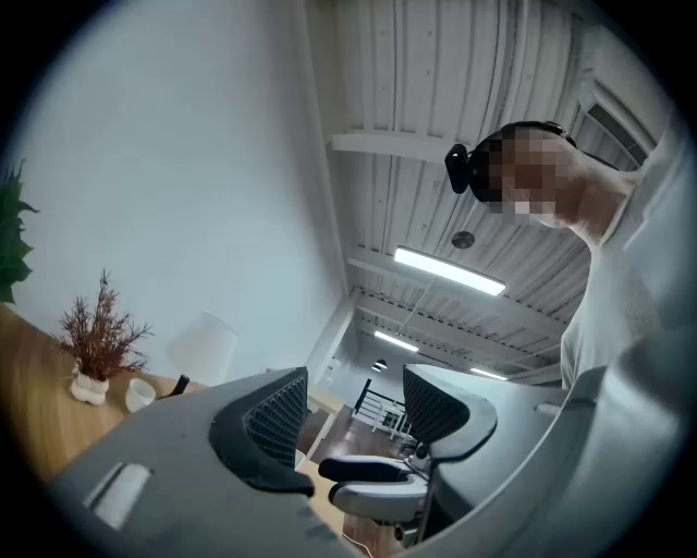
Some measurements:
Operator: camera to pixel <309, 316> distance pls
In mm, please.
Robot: 2264 mm
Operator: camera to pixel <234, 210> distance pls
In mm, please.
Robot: 894 mm
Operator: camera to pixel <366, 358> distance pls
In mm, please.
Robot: 4159 mm
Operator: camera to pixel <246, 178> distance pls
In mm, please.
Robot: 881 mm
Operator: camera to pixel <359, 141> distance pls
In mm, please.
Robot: 1084 mm
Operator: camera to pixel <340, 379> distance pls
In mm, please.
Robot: 3855 mm
